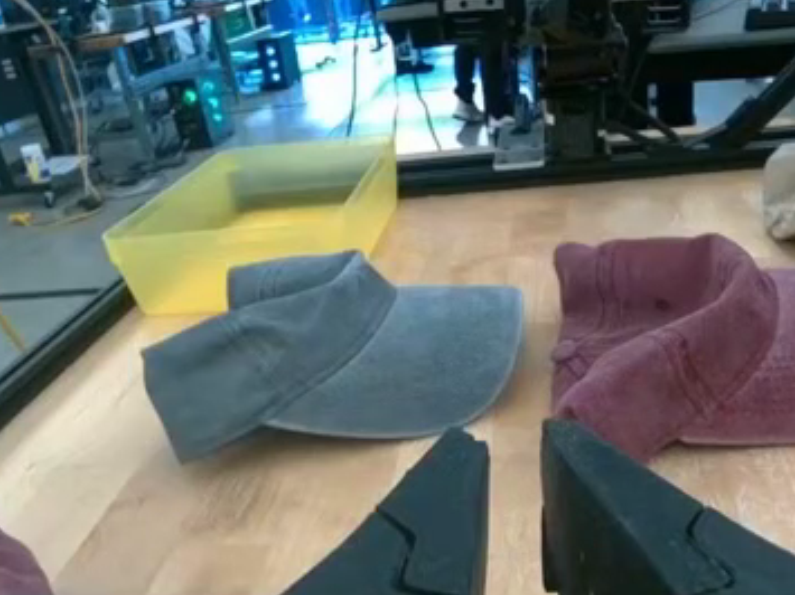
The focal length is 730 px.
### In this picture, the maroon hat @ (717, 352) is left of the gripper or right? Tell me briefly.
Hmm, right.

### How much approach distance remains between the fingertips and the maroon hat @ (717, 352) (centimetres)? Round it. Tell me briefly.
Approximately 21 centimetres.

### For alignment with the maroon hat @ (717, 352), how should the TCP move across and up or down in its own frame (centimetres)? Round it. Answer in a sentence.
Go 12 centimetres right and 7 centimetres down.

